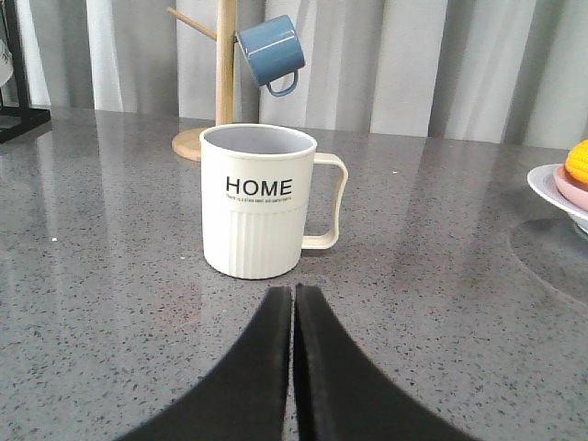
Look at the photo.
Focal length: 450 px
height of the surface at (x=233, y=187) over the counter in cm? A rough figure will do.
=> The surface at (x=233, y=187) is 7 cm above the counter.
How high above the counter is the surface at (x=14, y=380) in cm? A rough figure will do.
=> Measured up from the counter, the surface at (x=14, y=380) is at 0 cm.
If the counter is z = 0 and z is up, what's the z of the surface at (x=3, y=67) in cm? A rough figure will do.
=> Relative to the counter, the height of the surface at (x=3, y=67) is 8 cm.
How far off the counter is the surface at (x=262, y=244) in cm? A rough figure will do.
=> Measured up from the counter, the surface at (x=262, y=244) is at 3 cm.
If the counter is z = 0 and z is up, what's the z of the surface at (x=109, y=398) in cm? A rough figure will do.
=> The surface at (x=109, y=398) is 0 cm above the counter.
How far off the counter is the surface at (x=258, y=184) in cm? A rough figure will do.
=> The surface at (x=258, y=184) is 8 cm above the counter.
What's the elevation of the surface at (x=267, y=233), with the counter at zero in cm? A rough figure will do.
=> Measured up from the counter, the surface at (x=267, y=233) is at 4 cm.
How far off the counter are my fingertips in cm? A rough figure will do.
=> The tool tip's height over the counter is 11 cm.
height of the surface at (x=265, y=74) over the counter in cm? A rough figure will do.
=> Measured up from the counter, the surface at (x=265, y=74) is at 10 cm.
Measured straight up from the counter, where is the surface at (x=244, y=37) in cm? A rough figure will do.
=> The surface at (x=244, y=37) is 14 cm above the counter.
